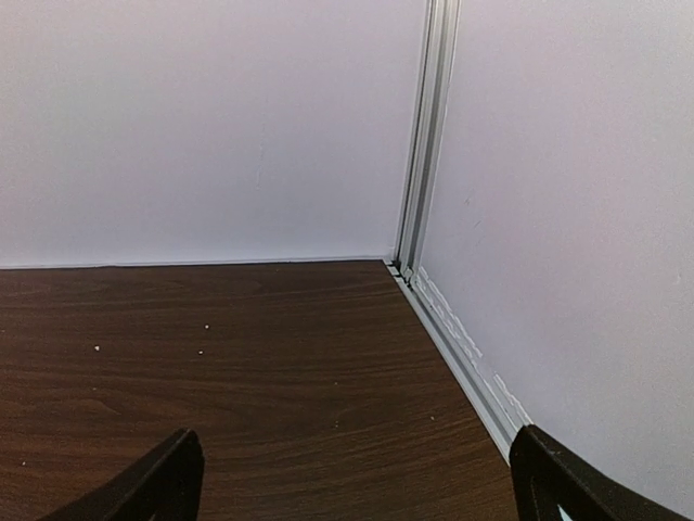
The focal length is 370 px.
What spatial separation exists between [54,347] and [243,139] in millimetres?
315

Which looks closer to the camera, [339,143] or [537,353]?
[537,353]

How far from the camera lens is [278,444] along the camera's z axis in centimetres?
23.5

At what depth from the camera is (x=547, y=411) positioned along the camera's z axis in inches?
10.49

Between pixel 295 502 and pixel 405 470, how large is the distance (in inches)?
3.08

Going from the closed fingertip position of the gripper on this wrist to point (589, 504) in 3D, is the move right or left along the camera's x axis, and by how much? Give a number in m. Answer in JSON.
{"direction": "right", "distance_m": 0.047}

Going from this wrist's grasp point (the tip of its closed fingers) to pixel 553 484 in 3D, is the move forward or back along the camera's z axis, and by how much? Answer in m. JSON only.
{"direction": "back", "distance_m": 0.025}

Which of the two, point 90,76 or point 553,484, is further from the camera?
point 90,76

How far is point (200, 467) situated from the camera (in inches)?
3.57

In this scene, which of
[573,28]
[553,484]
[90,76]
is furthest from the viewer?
[90,76]

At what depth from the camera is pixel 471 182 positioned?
39.0cm

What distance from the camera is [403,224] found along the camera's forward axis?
0.509 meters

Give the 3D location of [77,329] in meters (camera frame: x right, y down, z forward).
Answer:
(-0.281, 0.073, 0.299)

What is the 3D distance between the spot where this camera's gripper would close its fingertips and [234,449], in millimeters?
175

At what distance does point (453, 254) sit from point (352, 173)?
164mm

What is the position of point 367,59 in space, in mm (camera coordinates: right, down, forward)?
(18, -244, 406)

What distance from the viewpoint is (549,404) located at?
0.265 metres

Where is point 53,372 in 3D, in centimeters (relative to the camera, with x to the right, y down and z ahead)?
(-26.8, 10.3, 24.3)

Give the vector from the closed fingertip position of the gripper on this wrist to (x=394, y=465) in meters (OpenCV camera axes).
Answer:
(0.028, 0.089, 0.136)

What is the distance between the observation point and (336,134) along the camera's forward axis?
0.440 metres

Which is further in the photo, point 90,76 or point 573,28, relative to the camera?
point 90,76

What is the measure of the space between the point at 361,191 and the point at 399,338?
0.209m

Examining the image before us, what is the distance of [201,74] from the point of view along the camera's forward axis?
0.368 m

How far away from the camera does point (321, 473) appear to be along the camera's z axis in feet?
0.712

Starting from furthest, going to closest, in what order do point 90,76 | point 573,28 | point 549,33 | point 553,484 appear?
point 90,76 → point 549,33 → point 573,28 → point 553,484

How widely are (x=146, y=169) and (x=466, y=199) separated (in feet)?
1.264

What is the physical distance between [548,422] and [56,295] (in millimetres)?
536
